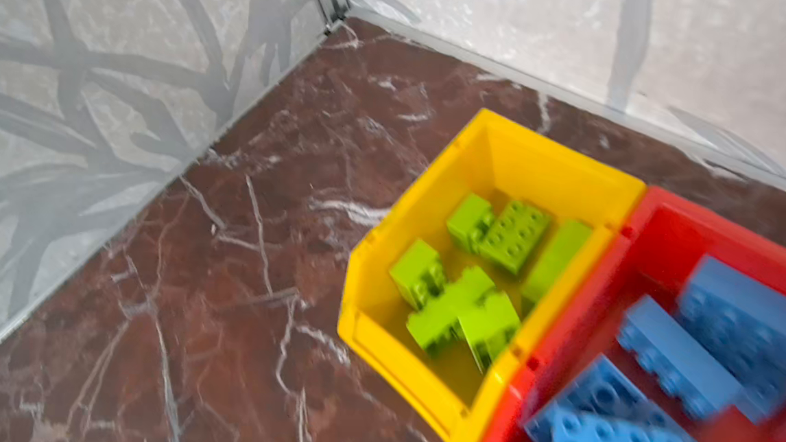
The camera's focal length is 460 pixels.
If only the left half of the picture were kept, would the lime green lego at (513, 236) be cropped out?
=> Yes
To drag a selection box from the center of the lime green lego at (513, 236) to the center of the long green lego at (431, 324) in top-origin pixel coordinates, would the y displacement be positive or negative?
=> Positive
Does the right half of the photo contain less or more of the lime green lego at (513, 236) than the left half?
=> More
